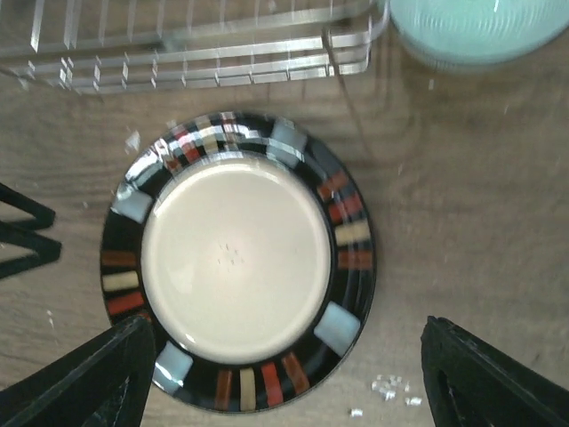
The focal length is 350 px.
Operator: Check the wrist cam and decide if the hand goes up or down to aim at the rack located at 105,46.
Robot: Up.
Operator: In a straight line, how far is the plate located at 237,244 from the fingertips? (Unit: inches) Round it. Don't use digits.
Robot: Seven inches.
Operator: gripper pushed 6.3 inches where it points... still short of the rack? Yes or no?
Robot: Yes.
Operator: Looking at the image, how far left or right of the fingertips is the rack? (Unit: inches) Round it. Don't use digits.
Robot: Left by seven inches.
